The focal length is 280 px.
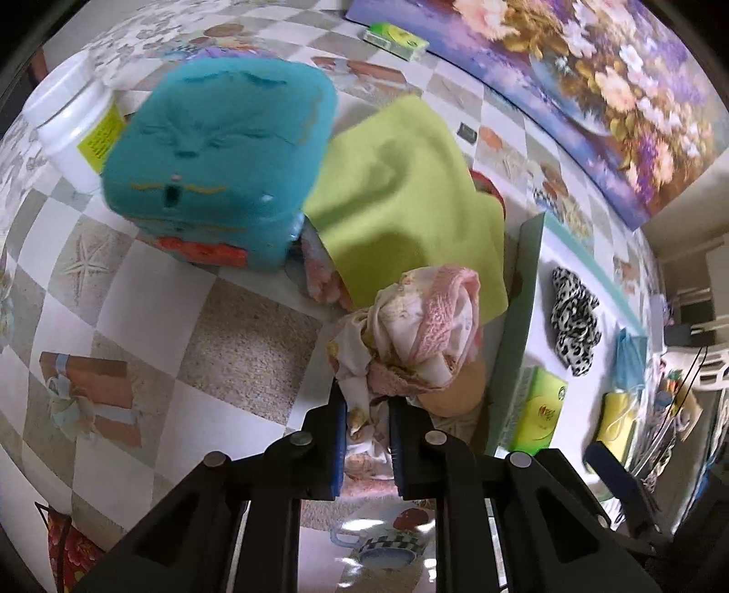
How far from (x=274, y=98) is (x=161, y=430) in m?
0.17

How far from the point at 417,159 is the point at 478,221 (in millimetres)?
46

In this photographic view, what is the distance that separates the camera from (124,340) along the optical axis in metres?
0.12

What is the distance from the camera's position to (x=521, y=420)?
0.16 m

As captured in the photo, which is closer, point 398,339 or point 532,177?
point 398,339

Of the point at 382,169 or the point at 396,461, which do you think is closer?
the point at 396,461

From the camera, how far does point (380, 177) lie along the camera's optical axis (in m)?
0.13

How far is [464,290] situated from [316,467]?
0.08m

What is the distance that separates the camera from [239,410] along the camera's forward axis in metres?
0.14

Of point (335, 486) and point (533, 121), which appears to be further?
point (533, 121)

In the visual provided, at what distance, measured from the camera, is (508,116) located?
249 millimetres

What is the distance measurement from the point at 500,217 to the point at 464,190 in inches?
2.20

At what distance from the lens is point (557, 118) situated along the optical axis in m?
0.25

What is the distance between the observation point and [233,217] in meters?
0.07

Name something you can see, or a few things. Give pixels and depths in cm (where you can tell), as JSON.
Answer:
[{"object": "teal-rimmed tray", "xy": [524, 283], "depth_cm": 18.0}, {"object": "bunched pink floral cloth", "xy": [410, 338], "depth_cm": 9.2}, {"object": "tan sponge", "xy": [456, 388]}, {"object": "lime green cloth", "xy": [406, 201], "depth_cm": 12.3}]

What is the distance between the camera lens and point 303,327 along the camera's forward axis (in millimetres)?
151

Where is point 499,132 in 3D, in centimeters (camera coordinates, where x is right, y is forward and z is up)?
(14.9, 23.3, 19.8)

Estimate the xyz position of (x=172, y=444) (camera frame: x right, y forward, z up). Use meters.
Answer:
(-0.108, 0.119, -0.075)
